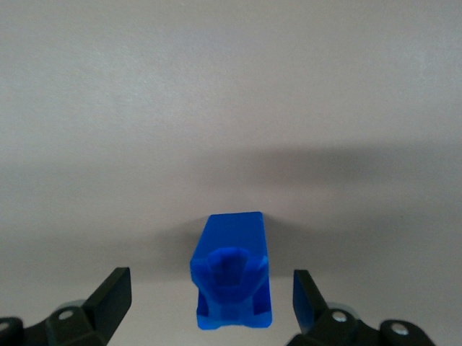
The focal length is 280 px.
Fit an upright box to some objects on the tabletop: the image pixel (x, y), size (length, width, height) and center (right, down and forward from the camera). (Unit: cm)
blue plastic block: [229, 264], [4.5, 4.4, 8.6], [0.3, 6.1, 19.6] cm

